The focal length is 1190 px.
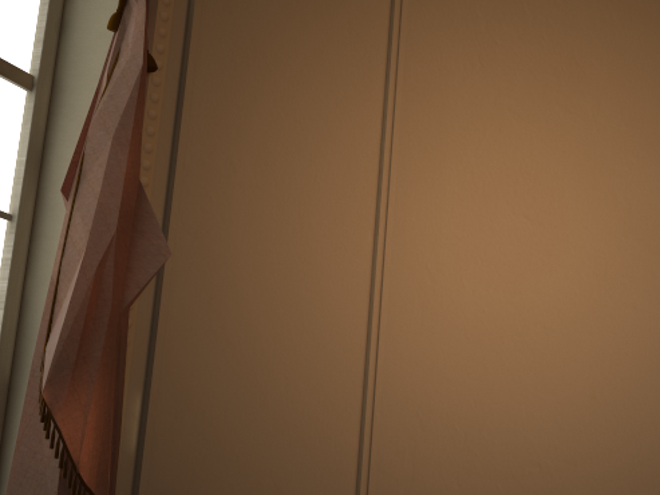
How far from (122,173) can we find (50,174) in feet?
1.03

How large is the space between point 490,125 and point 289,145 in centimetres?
74

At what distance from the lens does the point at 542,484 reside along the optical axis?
3.34m

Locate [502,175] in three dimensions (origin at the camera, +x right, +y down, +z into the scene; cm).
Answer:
(51, -21, 345)

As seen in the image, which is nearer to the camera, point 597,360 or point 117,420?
point 117,420

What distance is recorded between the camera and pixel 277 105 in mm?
2989

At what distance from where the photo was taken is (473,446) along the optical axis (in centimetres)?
324

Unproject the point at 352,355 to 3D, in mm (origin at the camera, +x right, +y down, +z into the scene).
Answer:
(60, 275, 3049)

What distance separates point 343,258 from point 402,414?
440 millimetres

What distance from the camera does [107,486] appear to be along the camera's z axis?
239cm

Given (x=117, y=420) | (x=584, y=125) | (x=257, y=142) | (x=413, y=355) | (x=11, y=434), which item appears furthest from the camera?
(x=584, y=125)

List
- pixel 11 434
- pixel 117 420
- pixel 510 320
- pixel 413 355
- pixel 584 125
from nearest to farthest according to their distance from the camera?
1. pixel 117 420
2. pixel 11 434
3. pixel 413 355
4. pixel 510 320
5. pixel 584 125

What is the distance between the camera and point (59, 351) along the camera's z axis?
2373 mm

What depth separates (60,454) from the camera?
233cm

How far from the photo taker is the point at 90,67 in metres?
2.78

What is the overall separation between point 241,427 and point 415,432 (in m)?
0.56

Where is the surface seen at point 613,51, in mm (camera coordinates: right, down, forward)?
(912, -635, 3753)

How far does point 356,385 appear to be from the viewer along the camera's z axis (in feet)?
9.99

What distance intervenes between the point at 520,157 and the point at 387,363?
80cm

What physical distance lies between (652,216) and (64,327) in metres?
2.02

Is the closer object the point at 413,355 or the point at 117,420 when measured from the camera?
the point at 117,420

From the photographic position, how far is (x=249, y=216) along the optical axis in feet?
9.46

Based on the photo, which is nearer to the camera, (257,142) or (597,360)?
(257,142)
